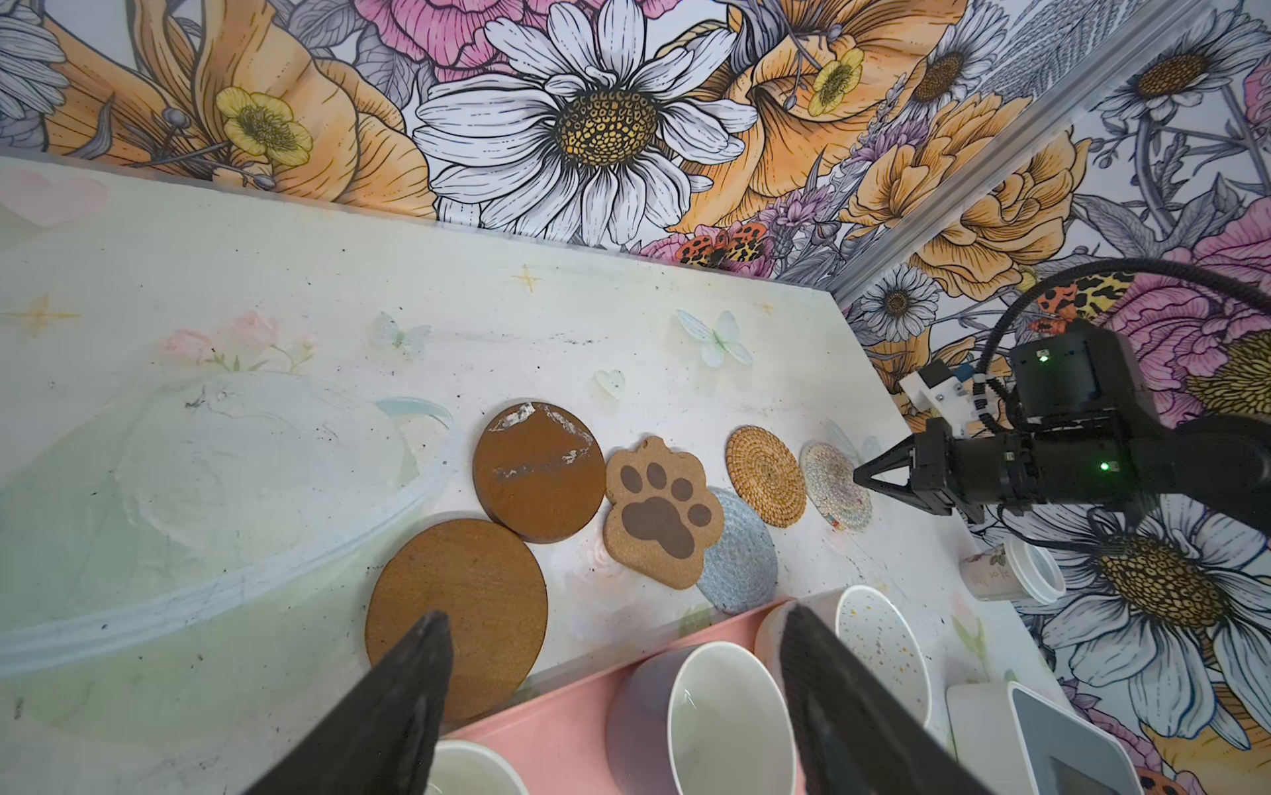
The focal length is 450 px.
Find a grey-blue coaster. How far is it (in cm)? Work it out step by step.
Pixel: (742, 565)
Edge pixels: (732, 615), (747, 505)
Span in pixels = √((747 − 732)² + (615 − 505)²) = 111 px
True span ≈ 9.9 cm
Depth = focal length × true span / span in pixels = 450 × 9.9 / 111 = 40.1 cm
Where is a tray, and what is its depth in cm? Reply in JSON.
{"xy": [565, 708], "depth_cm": 28.9}
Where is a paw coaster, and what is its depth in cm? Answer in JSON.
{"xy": [664, 512], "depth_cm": 39.8}
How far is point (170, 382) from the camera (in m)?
0.282
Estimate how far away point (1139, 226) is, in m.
0.540
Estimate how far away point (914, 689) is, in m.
0.320
